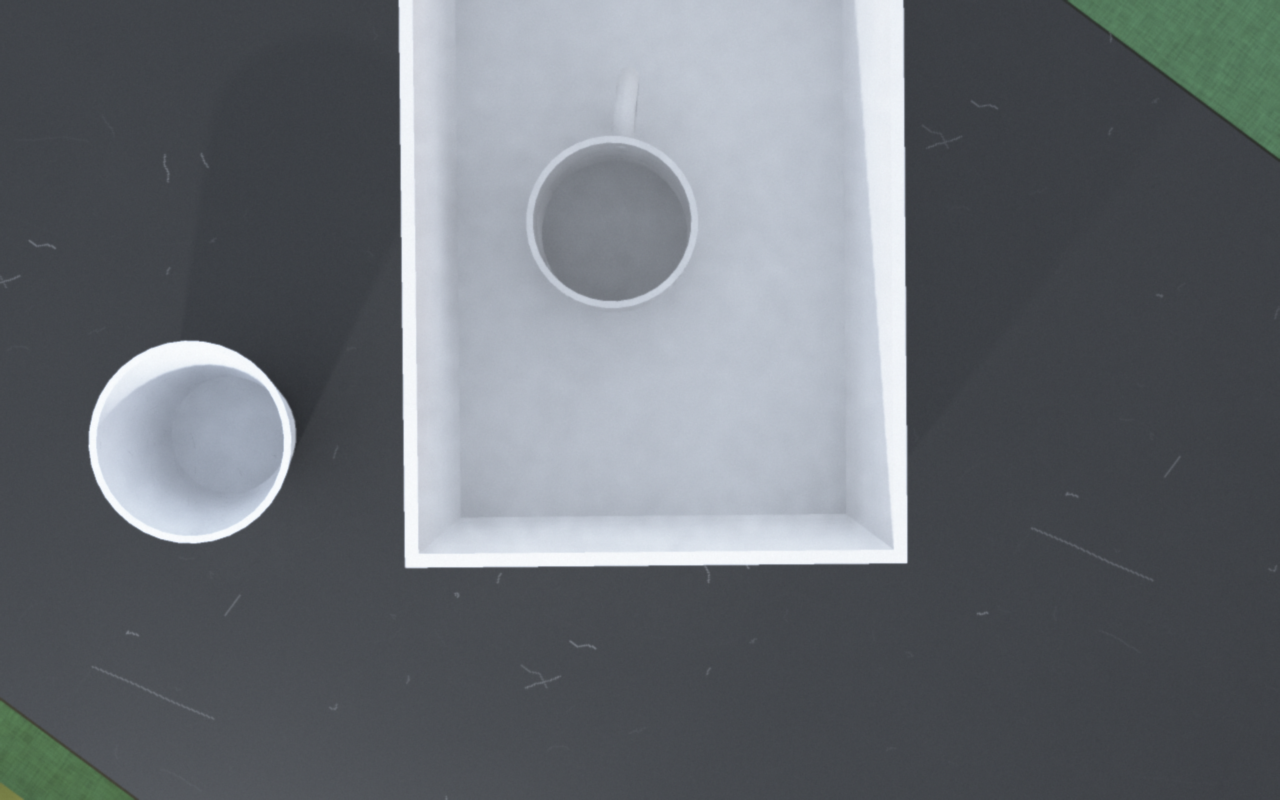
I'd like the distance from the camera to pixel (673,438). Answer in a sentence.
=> The distance from the camera to pixel (673,438) comes out to 114.3 cm.
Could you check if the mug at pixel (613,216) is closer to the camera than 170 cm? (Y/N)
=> Y
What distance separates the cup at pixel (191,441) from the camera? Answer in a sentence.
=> Relative to the camera, the cup at pixel (191,441) sits at a depth of 114.2 cm.
